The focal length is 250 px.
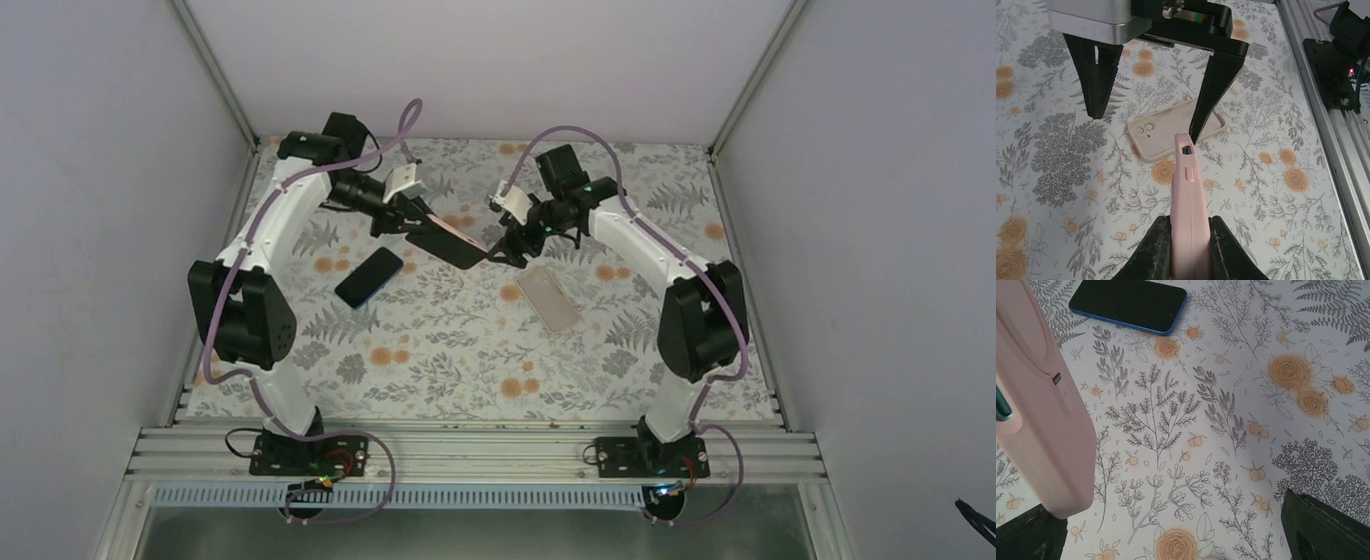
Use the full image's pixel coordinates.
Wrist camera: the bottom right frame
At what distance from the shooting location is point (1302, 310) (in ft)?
0.998

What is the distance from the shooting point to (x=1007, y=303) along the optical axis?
0.080m

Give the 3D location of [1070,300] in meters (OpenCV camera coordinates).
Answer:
(-0.149, -0.157, 0.325)

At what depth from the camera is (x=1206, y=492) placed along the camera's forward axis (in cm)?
24.7

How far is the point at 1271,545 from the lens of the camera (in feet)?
0.752

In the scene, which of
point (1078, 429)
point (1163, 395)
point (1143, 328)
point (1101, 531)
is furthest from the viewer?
point (1143, 328)

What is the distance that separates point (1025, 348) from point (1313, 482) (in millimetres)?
255

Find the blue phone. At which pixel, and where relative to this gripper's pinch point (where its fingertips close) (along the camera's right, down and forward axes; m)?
[1129, 303], offset (-0.066, -0.182, 0.220)

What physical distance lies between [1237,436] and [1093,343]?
0.208 meters

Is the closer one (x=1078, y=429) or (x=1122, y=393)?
(x=1078, y=429)

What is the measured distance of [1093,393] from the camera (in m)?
0.289

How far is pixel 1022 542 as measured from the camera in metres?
0.069

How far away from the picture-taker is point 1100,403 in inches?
11.21

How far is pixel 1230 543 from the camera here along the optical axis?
23.2cm

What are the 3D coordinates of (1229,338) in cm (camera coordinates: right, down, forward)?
(5.5, -9.7, 29.9)

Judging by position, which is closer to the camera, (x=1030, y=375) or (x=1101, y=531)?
(x=1030, y=375)

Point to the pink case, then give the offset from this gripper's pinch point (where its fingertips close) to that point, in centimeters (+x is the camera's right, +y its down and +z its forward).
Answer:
[1036,426], offset (-4.1, -3.3, -2.4)

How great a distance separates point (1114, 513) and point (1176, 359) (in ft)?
0.596

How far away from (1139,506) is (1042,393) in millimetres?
190
